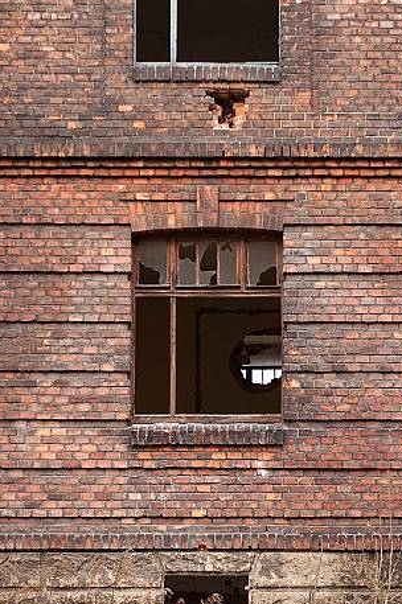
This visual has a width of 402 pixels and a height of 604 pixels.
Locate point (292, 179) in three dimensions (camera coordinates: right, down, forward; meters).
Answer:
(0.82, -1.09, 10.76)

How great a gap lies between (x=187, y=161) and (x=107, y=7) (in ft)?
5.21

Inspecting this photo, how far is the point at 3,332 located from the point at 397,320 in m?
3.45

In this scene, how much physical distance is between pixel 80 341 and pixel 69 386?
0.40 meters

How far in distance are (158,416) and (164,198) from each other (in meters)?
1.94

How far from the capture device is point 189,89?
10.9 metres

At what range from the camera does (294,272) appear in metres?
10.6

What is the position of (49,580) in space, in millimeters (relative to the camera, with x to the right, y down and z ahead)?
(-1293, 2381, 10214)

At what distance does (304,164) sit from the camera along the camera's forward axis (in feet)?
35.2

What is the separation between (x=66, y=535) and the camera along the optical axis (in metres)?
10.2

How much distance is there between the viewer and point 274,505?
33.9 ft

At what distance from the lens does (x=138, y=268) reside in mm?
10765

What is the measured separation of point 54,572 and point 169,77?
447cm

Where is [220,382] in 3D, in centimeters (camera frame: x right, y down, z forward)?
(28, 117, 1740)

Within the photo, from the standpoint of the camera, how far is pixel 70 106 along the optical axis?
1082 cm

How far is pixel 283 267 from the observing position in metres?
10.7

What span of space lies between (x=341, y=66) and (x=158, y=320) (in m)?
6.50

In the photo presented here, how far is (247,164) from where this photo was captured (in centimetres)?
1072
